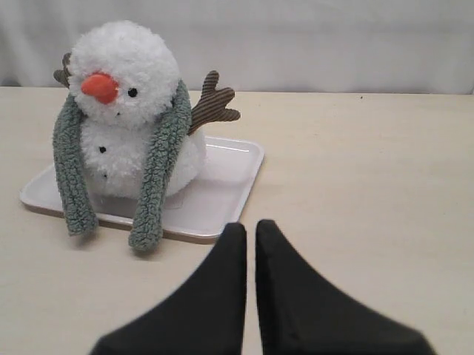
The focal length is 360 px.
Operator: Which half of the frame is the better place to drop a tool that must not touch the plush snowman, right or left?
Robot: right
Operator: If y counts upward from the bottom of the image, does max(y of the white plush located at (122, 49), y of the plush snowman) equal the y of the white plush?
Robot: yes
Operator: Is the horizontal gap from the white plush to the right edge bigger than half the image width?
Robot: yes
